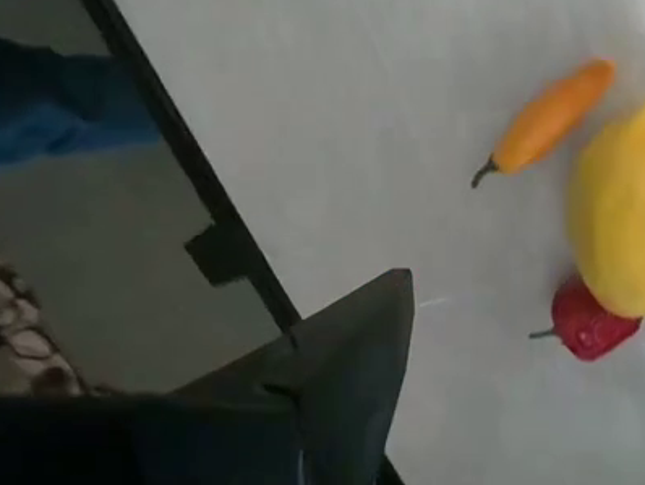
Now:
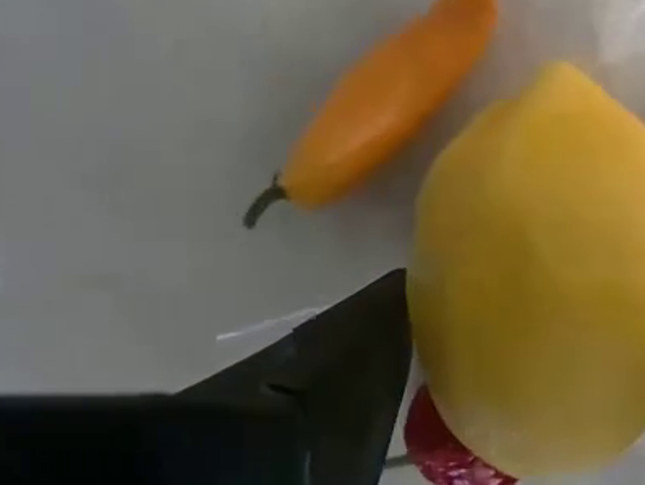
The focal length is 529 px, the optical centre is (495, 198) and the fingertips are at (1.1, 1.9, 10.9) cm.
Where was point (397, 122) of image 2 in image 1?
[559, 131]
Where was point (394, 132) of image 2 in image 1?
[557, 136]
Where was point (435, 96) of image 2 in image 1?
[578, 117]
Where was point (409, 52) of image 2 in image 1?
[566, 95]
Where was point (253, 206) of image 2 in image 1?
[476, 176]
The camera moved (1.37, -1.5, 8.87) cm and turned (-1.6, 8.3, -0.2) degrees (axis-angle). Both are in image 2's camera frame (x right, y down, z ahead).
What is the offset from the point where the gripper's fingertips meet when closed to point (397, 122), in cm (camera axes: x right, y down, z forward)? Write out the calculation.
Same point in image 1: (559, 131)
Lens distortion: small
With the camera's turn undone = (559, 131) rotated by (1.6, -8.3, 0.2) degrees = (482, 117)
Shift in x = 482 - 397 = 85 px
Pixels from centre = 482 - 495 = -13 px
Depth = (focal length × move right - pixels from centre × move ahead) / shift = (529 × 1.37 - (-13) × 8.87) / 85 = (724.73 - (-115.31)) / 85 = 840.04 / 85 = 9.9 cm
Right of the camera = (x - centre x) × depth / focal length = (397 - 495) × 9.9 / 529 = -1.8 cm
Down from the camera = (y - centre y) × depth / focal length = (122 - 198) × 9.9 / 529 = -1.4 cm
From the fingertips = (right, down, depth) - fingertips = (-1.8, -1.4, 9.9) - (1.1, 1.9, 10.9) = (-2.9, -3.3, -1.0) cm
Would closing now pinch that exact spot? no
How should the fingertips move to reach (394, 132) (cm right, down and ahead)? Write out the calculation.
Same point in image 1: (557, 136)
Lens distortion: small
With the camera's turn undone = (557, 136) rotated by (1.6, -8.3, 0.2) degrees = (480, 121)
Shift in x = 480 - 394 = 86 px
Pixels from centre = 480 - 495 = -15 px
Depth = (focal length × move right - pixels from centre × move ahead) / shift = (529 × 1.37 - (-15) × 8.87) / 86 = (724.73 - (-133.05)) / 86 = 857.78 / 86 = 10.0 cm
Right of the camera = (x - centre x) × depth / focal length = (394 - 495) × 10.0 / 529 = -1.9 cm
Down from the camera = (y - centre y) × depth / focal length = (132 - 198) × 10.0 / 529 = -1.2 cm
From the fingertips = (right, down, depth) - fingertips = (-1.9, -1.2, 10.0) - (1.1, 1.9, 10.9) = (-3.0, -3.1, -0.9) cm
Would closing now pinch that exact spot? no
